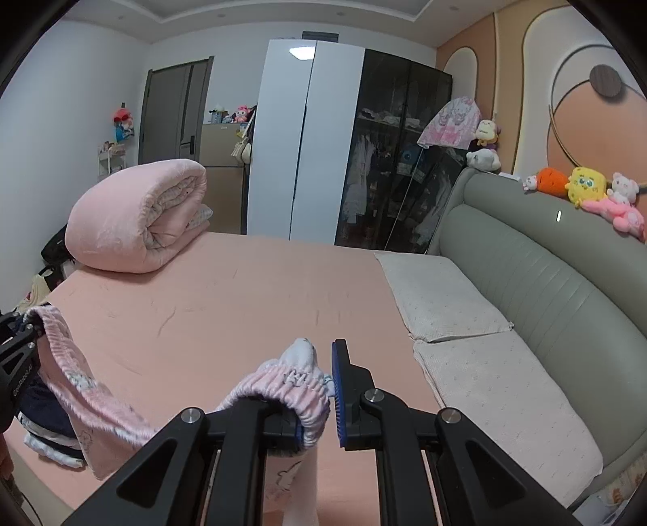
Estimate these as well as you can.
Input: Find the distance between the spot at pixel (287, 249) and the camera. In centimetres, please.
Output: approximately 125.9 cm
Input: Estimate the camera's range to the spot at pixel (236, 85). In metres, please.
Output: approximately 1.722 m
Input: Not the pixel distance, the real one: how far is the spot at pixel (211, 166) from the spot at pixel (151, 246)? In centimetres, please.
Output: approximately 130.9 cm
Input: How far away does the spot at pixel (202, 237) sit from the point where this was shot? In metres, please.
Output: approximately 1.239 m
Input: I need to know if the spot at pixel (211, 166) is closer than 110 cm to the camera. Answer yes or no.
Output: no
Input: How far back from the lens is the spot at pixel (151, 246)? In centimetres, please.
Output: approximately 84.4 cm
